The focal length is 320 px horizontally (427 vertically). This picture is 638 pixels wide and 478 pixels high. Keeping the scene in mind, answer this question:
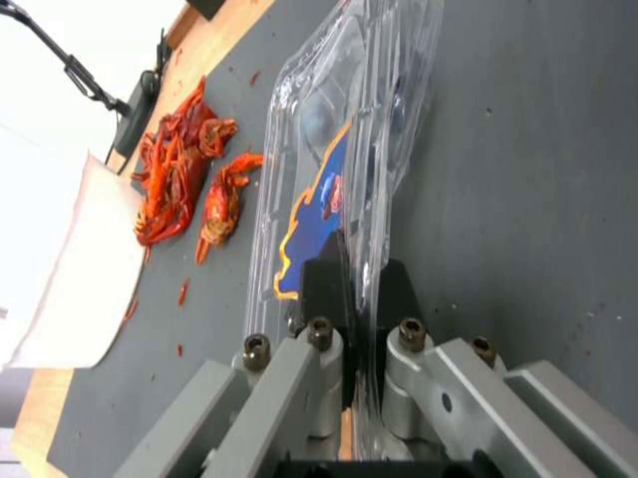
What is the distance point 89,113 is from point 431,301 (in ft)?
3.529

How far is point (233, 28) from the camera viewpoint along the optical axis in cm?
43.6

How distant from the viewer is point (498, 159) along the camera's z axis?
0.453 feet

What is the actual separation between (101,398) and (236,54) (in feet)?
1.128

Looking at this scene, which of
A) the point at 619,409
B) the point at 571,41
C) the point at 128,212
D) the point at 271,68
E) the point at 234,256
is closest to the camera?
the point at 619,409

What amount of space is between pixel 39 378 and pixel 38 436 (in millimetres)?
158

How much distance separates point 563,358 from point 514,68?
97 millimetres

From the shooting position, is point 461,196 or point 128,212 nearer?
point 461,196

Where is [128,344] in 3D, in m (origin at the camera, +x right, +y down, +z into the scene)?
(-0.214, 0.084, 0.361)

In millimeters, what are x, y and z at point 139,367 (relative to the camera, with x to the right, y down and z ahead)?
(-181, 92, 324)

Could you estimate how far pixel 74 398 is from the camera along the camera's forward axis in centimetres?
44.0

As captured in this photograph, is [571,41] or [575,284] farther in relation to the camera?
[571,41]

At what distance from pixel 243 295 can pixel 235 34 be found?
30.6 centimetres

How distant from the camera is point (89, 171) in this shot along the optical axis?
0.370 meters

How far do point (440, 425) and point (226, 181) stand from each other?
0.728 feet

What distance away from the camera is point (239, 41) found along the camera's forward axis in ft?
1.317

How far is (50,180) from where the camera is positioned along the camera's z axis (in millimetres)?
1038

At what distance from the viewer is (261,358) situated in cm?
8.8

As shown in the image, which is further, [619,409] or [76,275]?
[76,275]

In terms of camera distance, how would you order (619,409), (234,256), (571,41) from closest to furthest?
(619,409) → (571,41) → (234,256)

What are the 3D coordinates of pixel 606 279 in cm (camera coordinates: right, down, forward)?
(9.2, 0.8, 10.3)

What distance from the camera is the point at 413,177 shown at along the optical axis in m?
0.165

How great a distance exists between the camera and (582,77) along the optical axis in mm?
125
